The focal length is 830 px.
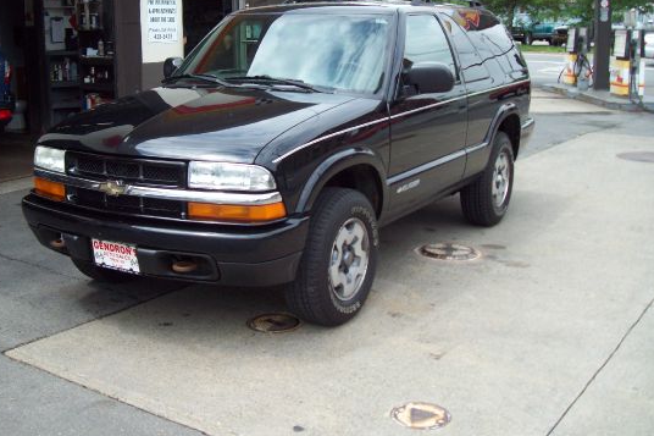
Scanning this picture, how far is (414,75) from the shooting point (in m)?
5.34

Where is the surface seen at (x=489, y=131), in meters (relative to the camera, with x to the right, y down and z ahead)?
(1.34, -0.71, 6.86)

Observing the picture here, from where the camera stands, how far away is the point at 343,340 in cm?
477

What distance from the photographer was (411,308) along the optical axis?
530 cm

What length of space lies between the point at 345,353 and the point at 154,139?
5.12 ft

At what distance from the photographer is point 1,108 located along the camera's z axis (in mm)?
9969

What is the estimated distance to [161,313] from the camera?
5164mm

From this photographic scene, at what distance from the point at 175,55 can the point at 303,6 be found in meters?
4.38

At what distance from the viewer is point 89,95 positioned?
397 inches

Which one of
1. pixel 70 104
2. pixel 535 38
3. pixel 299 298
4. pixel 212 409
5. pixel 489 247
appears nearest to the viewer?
pixel 212 409

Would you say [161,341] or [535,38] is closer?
[161,341]

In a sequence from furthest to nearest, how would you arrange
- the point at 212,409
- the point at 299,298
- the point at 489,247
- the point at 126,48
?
the point at 126,48 → the point at 489,247 → the point at 299,298 → the point at 212,409

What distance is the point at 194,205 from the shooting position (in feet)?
14.1

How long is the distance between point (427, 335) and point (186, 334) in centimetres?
140

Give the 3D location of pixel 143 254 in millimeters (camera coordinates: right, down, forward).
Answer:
(-973, 194, 4402)

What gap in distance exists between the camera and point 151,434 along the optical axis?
368 cm

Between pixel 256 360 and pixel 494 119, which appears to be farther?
pixel 494 119

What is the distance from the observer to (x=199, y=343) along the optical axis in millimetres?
4697

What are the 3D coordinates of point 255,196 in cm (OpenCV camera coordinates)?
(-37, -11, 426)

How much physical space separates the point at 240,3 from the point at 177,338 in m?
8.32

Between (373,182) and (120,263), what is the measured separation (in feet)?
5.54

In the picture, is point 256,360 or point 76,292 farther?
point 76,292

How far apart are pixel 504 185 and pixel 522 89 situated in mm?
906
